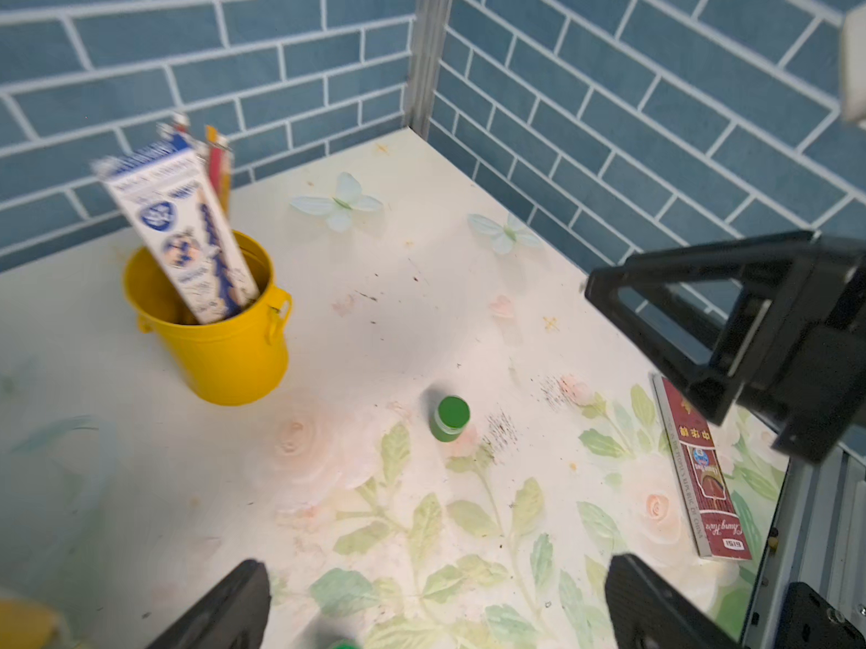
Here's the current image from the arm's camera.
remaining gripper advance to the green-lidded can at (448, 421)	21.5 centimeters
the yellow bucket at (232, 358) distance along gripper axis	19.1 centimeters
the yellow bucket at (232, 358) left-right offset from the jaws	15.9 centimeters to the left
